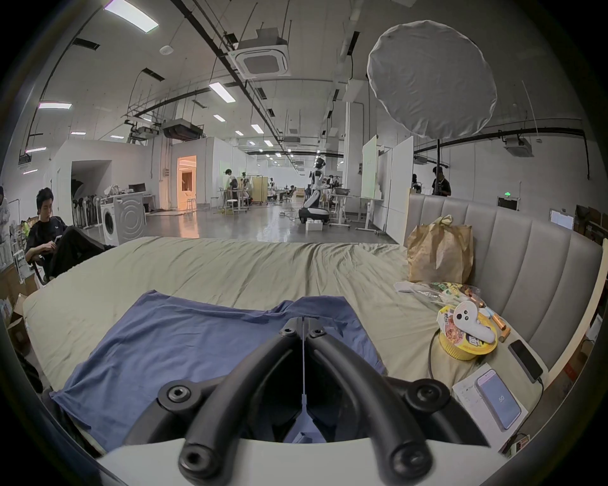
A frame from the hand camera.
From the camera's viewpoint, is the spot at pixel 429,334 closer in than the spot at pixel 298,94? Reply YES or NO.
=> YES
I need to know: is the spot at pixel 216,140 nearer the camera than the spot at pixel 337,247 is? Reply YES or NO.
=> NO
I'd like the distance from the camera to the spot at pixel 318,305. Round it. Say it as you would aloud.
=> forty-three centimetres
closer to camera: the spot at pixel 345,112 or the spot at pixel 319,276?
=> the spot at pixel 319,276
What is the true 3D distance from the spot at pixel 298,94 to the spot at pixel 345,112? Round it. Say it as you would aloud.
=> one hundred eighty-six centimetres
